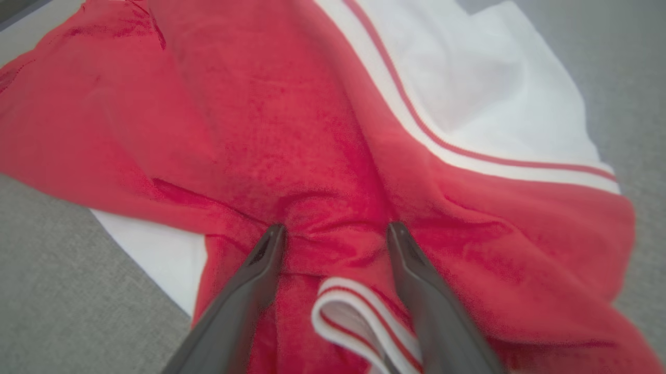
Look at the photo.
The spot at [92, 241] has a depth from the camera of 11.0 cm.
The photo places the spot at [99, 288] at a depth of 9.9 cm.
The distance between the camera and the spot at [122, 276] comes out to 9.9 cm.
The range from the camera to the spot at [443, 294] is 7.1 cm.
Measured from the camera, the spot at [142, 276] is 9.8 cm away.
Measured in 3D, the distance from the spot at [142, 276] to the spot at [443, 294] is 10.8 cm.
